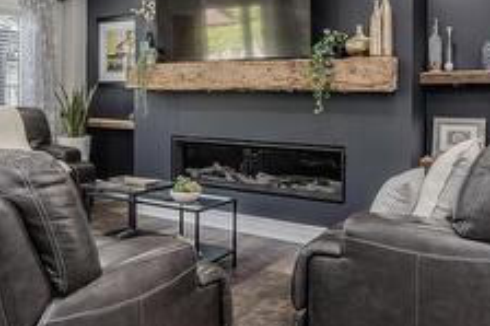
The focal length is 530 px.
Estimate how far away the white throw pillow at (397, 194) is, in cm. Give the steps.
Edges: (369, 211), (424, 168)
Actual size ~ 37.1 cm
Apparent size = sqrt((424 - 369)**2 + (211 - 168)**2) = 70 px
Distance from the camera = focal length * actual size / apparent size = 530 * 37.1 / 70 = 280.9 cm
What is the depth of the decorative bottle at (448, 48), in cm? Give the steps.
Edges: (448, 24), (448, 71)
Actual size ~ 36.9 cm
Apparent size = 71 - 24 = 47 px
Distance from the camera = focal length * actual size / apparent size = 530 * 36.9 / 47 = 416.1 cm
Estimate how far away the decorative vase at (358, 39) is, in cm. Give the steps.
Edges: (358, 23), (358, 56)
Actual size ~ 25.5 cm
Apparent size = 56 - 23 = 33 px
Distance from the camera = focal length * actual size / apparent size = 530 * 25.5 / 33 = 409.5 cm
